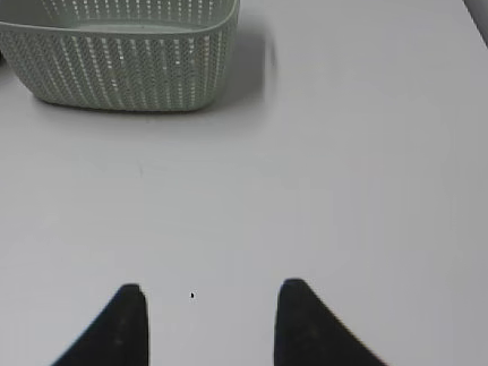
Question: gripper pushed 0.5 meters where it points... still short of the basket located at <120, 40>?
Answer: No

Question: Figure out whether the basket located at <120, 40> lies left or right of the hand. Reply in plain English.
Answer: The basket located at <120, 40> is positioned to the gripper's left.

